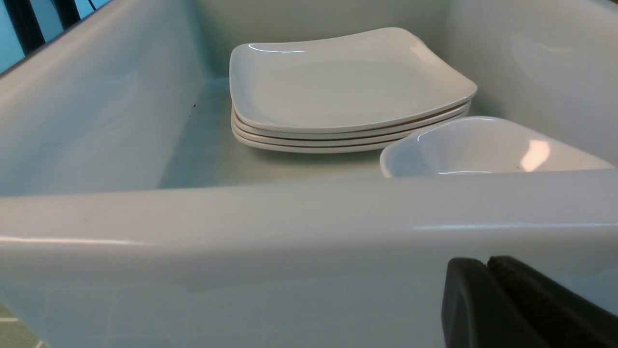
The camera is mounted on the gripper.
- farther from lens, the spot at (343, 36) or the spot at (581, 162): the spot at (343, 36)
- farther from lens, the spot at (26, 250) or the spot at (12, 70): the spot at (12, 70)
- farther from lens, the spot at (437, 126) or the spot at (44, 123): the spot at (437, 126)
- sensor-to-spot at (56, 81) distance: 27.3 cm
- the spot at (437, 126) to the spot at (12, 70) dist: 27.7 cm
